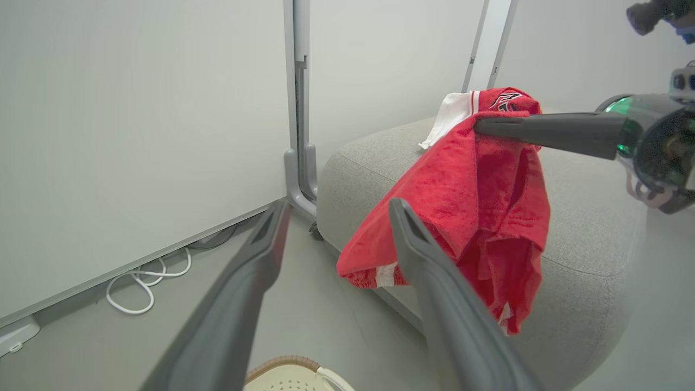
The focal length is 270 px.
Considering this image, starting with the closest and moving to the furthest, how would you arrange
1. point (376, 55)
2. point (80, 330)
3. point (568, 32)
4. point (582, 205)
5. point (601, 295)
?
point (601, 295)
point (582, 205)
point (80, 330)
point (376, 55)
point (568, 32)

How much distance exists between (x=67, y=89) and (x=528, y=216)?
0.677 meters

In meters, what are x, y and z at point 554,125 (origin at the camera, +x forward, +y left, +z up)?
(0.153, -0.122, 0.036)

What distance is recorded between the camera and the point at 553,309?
1.034ft

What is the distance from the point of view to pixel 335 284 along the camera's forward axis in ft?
2.270

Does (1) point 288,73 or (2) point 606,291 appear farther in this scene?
(1) point 288,73

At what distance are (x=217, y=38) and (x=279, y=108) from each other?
226 millimetres

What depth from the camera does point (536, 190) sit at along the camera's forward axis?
0.172 meters

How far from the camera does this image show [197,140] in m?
0.620

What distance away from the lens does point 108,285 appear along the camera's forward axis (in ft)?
2.123

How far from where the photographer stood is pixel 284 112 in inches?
29.85

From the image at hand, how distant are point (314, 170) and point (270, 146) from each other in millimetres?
200

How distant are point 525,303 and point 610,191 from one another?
0.416 meters

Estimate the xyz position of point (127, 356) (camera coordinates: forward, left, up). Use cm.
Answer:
(50.9, 44.5, -34.5)

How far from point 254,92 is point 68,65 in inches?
13.69

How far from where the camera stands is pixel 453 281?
0.205ft

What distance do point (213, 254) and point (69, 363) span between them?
35.7 cm

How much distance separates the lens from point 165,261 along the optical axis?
28.47 inches

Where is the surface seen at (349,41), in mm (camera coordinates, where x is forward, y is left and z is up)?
(808, -6, 447)

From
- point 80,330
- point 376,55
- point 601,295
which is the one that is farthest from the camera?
point 376,55

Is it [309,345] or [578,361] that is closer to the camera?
[578,361]

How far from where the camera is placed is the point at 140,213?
59.3 centimetres

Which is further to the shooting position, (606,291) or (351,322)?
(351,322)
